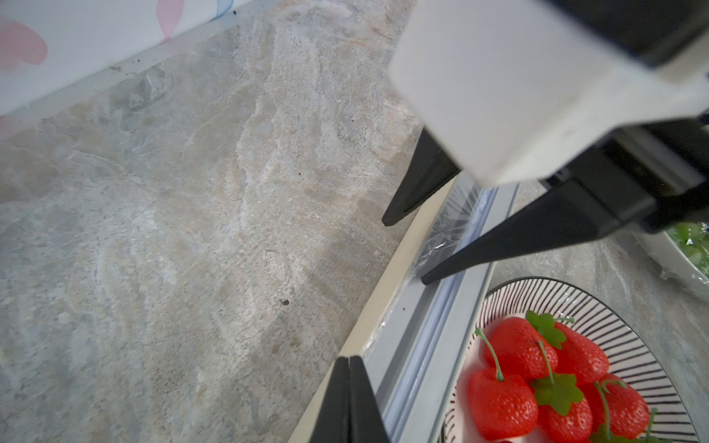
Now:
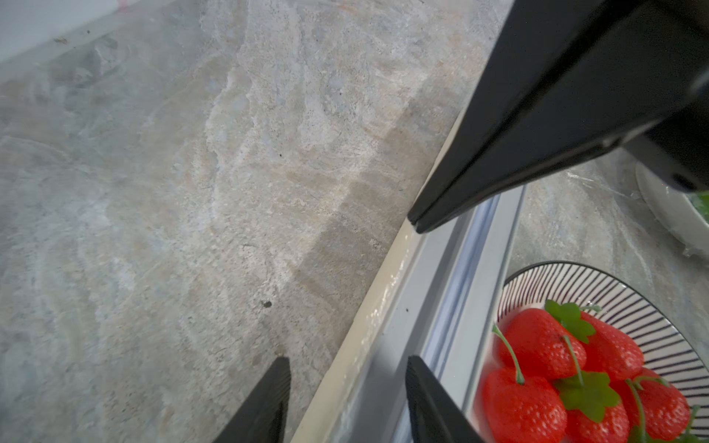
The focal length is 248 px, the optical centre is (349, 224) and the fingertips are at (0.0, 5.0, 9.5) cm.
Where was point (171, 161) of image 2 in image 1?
[207, 176]
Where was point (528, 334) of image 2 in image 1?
[509, 338]
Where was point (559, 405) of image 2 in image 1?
[531, 399]
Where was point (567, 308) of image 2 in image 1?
[543, 318]
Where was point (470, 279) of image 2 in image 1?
[456, 288]
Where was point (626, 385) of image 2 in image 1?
[594, 388]
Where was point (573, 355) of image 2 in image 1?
[546, 358]
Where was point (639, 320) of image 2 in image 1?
[610, 333]
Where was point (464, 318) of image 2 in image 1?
[449, 321]
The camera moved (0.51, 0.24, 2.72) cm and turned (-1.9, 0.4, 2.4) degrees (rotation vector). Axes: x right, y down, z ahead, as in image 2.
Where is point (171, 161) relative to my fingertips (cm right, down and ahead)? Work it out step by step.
Match in image 1: (207, 176)
Lens distortion: small
With the camera's turn undone = (207, 176) rotated by (1.9, -0.4, -2.4) degrees = (202, 173)
Parallax in x = 202 - 171 = 31 px
Pixels from centre = 202 - 349 = -147 px
Depth = (focal length * move right - pixels from centre * move ahead) / parallax = (248 * 0.51 - (-147) * 2.72) / 31 = (126.48 - (-399.84)) / 31 = 526.32 / 31 = 17.0 cm
Right of the camera ≈ -12.2 cm
Down from the camera ≈ -4.1 cm
From the fingertips = (right, down, depth) - fingertips = (-12.2, -4.1, 17.0) - (0.0, 5.0, 9.5) = (-12.2, -9.1, 7.5) cm
Between the fingers? no
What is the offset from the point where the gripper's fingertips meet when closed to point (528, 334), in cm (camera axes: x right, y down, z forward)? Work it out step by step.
Match in image 1: (509, 338)
Lens distortion: small
With the camera's turn undone = (509, 338) rotated by (1.9, -0.4, -2.4) degrees = (509, 321)
Parallax in x = 509 - 528 = -19 px
Pixels from centre = 509 - 349 = 160 px
Depth = (focal length * move right - pixels from centre * move ahead) / parallax = (248 * 0.51 - 160 * 2.72) / (-19) = (126.48 - 435.2) / (-19) = -308.72 / (-19) = 16.2 cm
Right of the camera ≈ 11.7 cm
Down from the camera ≈ 6.7 cm
From the fingertips = (right, down, depth) - fingertips = (11.7, 6.7, 16.2) - (0.0, 5.0, 9.5) = (11.7, 1.7, 6.7) cm
Between the fingers? no
